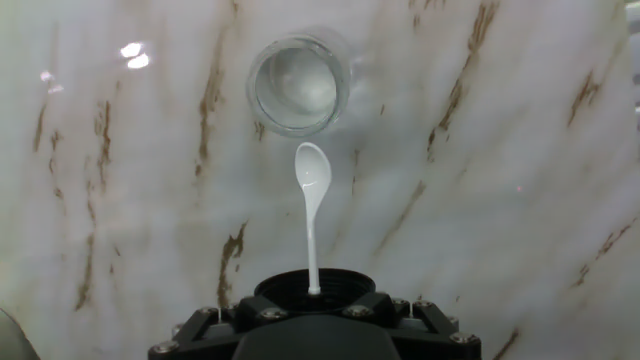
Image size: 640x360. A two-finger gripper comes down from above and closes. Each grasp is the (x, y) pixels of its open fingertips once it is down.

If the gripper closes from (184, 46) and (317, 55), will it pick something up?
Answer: No

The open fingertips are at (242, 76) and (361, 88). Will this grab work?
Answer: Yes

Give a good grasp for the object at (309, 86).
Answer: [[253, 38], [346, 126]]

